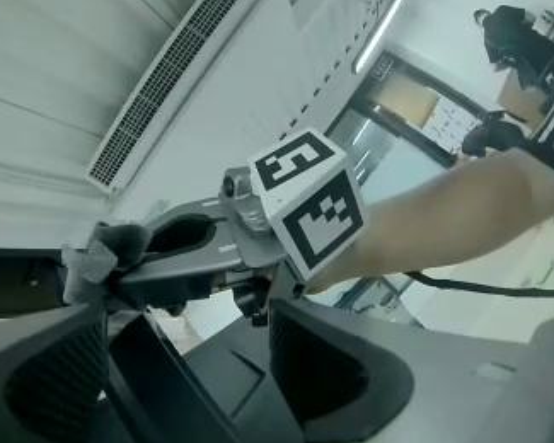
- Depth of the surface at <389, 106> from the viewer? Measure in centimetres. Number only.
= 348.6
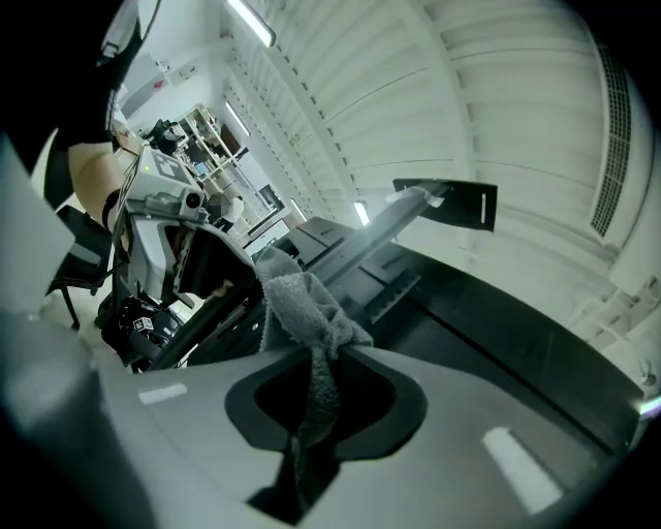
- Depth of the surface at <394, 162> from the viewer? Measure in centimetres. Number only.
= 145.6
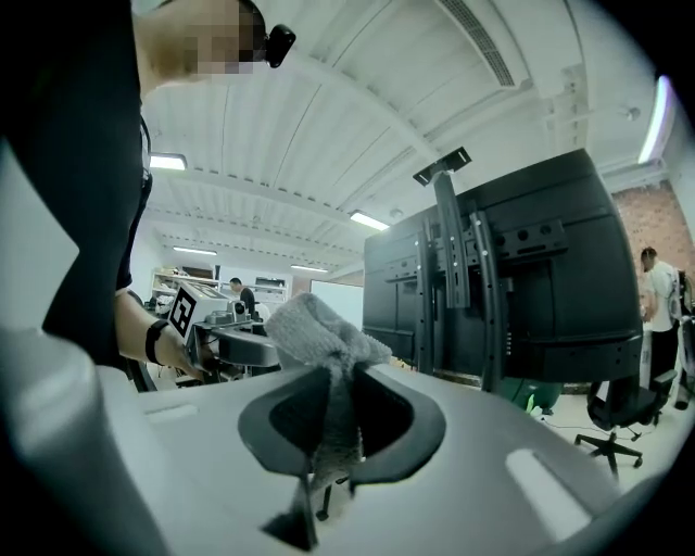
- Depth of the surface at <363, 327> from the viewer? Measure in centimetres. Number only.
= 95.9
